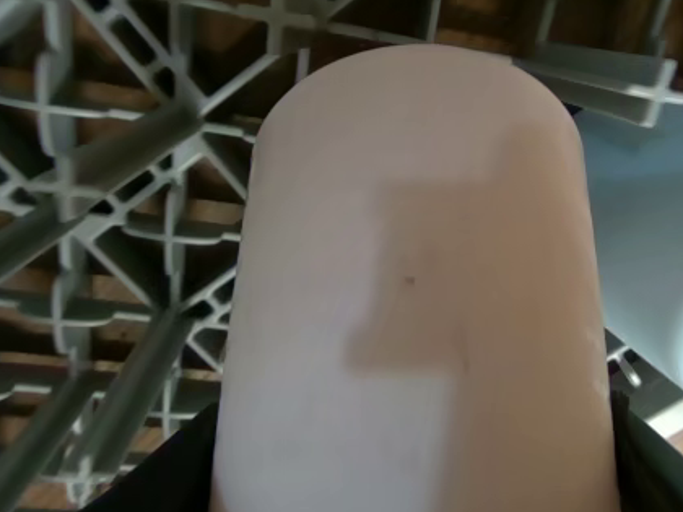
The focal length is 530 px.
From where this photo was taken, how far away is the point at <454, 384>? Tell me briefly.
The camera is 6.9 centimeters from the point at <454, 384>.
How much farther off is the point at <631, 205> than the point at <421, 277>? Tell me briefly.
About 4.8 centimeters further away.
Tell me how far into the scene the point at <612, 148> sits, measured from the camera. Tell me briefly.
13.7 centimeters or so.
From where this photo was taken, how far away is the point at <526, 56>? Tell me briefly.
Estimated at 16.7 centimeters.
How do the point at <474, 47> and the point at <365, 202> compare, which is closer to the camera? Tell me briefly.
Should be the point at <365, 202>.
